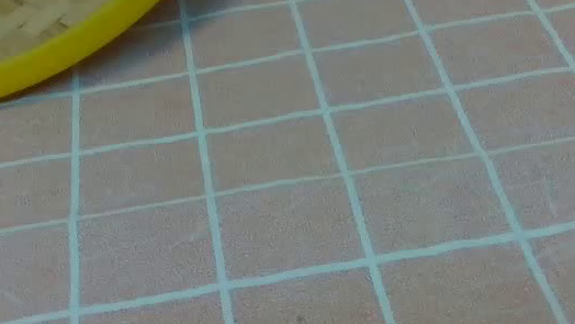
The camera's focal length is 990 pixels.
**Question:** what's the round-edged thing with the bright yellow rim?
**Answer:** looks like a woven tray or basket

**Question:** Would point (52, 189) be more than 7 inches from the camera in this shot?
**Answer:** Yes.

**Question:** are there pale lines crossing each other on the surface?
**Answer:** yes, they make a grid

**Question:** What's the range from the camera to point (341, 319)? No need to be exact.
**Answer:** Around 12 inches.

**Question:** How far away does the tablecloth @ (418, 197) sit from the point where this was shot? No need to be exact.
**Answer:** Around 13 inches.

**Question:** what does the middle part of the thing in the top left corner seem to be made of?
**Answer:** it looks like woven strips of bamboo or something similar.

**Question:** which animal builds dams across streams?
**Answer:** a beaver

